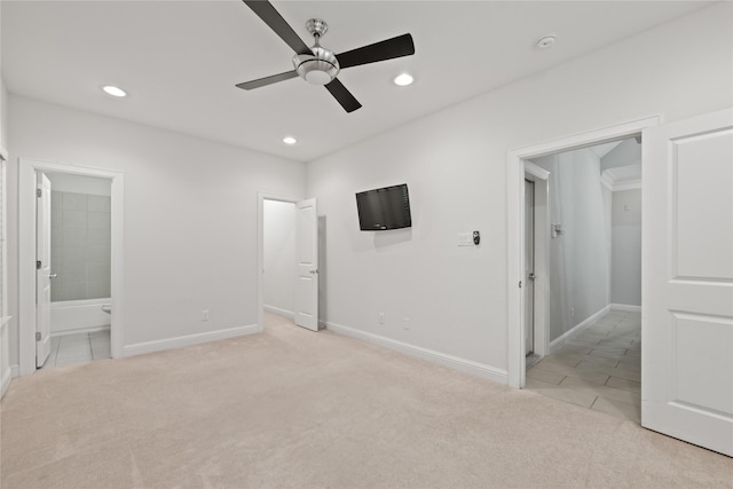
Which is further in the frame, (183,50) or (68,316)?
(68,316)

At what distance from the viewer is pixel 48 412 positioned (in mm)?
2486

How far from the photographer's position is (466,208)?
3324mm

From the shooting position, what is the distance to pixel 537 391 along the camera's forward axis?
2.86 m

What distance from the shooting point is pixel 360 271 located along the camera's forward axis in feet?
15.0

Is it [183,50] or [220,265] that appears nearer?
[183,50]

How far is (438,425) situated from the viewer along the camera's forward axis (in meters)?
2.31

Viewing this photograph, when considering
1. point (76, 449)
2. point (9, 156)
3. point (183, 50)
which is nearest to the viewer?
point (76, 449)

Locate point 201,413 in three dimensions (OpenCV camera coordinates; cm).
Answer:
(-126, 129, 249)

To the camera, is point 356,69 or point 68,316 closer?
point 356,69

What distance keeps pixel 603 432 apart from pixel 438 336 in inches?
63.2

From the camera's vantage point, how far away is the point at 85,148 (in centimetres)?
361

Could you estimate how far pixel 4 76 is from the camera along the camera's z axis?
2.87m

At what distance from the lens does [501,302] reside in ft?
10.0

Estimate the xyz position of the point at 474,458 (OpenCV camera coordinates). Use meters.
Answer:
(0.64, 1.27, 1.94)

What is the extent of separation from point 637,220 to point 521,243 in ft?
18.5

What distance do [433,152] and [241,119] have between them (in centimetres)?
226

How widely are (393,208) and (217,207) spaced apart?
247 centimetres

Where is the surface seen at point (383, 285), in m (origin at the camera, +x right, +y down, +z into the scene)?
(0.21, 0.53, 4.22)

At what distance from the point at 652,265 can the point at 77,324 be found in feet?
23.5

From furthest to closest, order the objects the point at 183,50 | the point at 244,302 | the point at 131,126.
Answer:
the point at 244,302 → the point at 131,126 → the point at 183,50

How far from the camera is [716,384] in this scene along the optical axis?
1.98 metres

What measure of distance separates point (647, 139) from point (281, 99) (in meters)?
3.07
